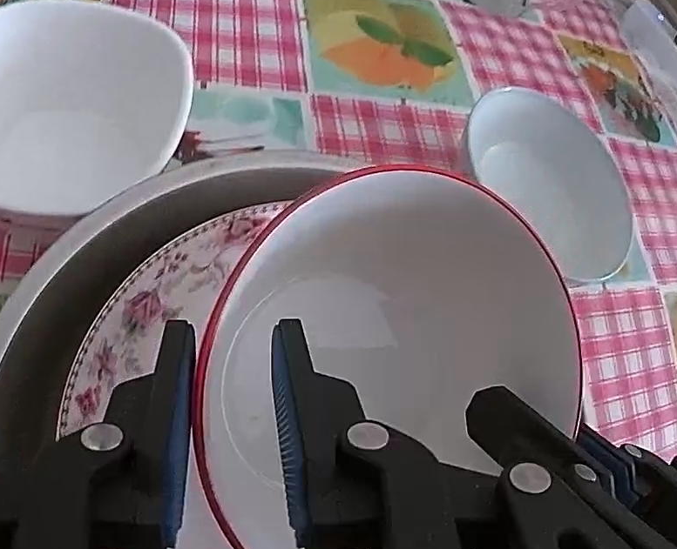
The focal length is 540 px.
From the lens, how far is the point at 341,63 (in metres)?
0.31

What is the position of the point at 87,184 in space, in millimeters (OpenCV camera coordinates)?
(-116, -41, 226)

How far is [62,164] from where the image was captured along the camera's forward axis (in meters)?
0.23

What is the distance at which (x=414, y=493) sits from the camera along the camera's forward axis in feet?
0.25

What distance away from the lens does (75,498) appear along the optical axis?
6.5 centimetres

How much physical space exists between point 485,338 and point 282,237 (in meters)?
0.08

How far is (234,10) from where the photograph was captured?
301 millimetres

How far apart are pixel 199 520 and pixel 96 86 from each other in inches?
7.91

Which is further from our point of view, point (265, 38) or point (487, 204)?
point (265, 38)

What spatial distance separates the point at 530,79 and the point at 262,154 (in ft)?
0.88

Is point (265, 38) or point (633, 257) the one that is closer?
point (265, 38)

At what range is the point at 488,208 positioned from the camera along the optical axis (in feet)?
0.50

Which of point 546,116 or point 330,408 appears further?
point 546,116

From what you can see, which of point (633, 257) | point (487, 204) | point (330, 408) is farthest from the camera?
point (633, 257)

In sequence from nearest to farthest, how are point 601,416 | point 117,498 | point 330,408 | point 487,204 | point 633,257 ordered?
point 117,498, point 330,408, point 487,204, point 601,416, point 633,257

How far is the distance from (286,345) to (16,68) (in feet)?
0.65

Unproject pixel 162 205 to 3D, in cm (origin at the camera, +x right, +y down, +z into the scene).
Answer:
(-5.8, -2.2, 17.0)

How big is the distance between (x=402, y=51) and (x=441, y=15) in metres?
0.07

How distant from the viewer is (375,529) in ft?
0.25

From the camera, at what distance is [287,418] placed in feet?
0.31

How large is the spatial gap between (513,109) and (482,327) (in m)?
0.16

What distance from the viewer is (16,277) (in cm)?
20.1

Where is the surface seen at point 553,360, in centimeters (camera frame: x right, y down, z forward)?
(6.7, 2.8, 15.5)
